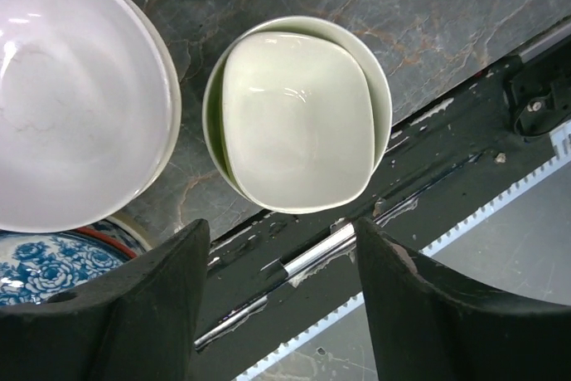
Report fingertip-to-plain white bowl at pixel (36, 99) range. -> 13.9 centimetres
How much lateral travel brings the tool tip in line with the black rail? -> 14.4 centimetres right
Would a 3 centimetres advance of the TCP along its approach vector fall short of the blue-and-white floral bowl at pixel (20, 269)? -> Nope
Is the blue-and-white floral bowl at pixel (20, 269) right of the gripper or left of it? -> Left
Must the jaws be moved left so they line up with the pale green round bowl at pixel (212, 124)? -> Yep
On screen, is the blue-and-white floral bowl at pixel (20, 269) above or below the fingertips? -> Below
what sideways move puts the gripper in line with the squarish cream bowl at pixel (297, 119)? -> 1.0 centimetres right
